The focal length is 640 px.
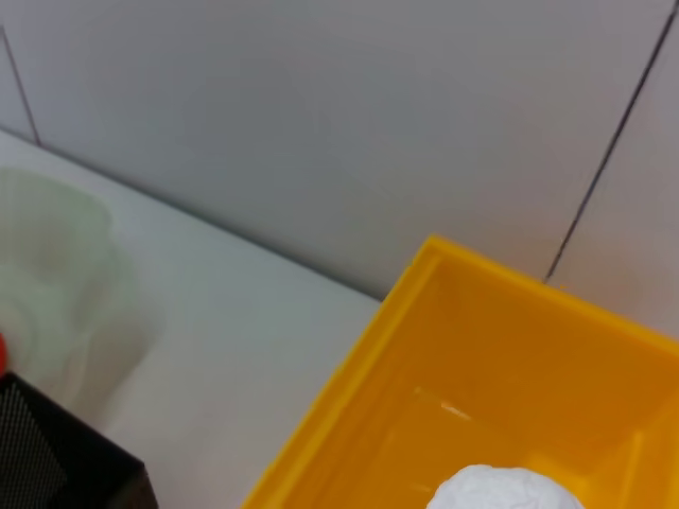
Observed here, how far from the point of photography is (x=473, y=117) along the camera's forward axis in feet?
1.065

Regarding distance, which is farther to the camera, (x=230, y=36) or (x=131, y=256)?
(x=131, y=256)

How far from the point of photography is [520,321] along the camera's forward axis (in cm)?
33.4

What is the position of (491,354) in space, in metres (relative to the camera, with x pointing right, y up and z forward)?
(0.080, -0.054, 0.355)

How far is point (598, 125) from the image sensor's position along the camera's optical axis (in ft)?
0.979

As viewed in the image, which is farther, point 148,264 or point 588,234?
point 148,264

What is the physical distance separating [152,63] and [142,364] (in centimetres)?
18.8

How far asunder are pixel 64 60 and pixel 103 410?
24.2cm

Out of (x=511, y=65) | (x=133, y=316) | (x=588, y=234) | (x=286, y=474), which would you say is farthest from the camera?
(x=133, y=316)

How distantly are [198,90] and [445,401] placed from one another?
0.245 meters

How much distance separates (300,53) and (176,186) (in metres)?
0.175

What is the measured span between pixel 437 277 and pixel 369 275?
0.107 meters

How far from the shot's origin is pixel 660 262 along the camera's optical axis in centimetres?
33.1

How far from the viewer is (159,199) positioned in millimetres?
502

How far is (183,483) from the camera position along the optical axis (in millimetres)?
344

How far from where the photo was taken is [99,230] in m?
0.426

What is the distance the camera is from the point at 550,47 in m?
0.285

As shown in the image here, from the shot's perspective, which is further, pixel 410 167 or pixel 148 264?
pixel 148 264

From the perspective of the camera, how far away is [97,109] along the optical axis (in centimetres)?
46.5

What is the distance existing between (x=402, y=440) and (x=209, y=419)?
112 millimetres

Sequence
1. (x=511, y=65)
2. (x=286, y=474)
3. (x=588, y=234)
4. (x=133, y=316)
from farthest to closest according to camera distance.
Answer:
(x=133, y=316) → (x=588, y=234) → (x=511, y=65) → (x=286, y=474)

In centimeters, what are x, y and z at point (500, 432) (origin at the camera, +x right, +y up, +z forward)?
(9.1, -10.4, 38.1)

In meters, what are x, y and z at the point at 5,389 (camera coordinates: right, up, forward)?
(-0.135, -0.053, 0.257)
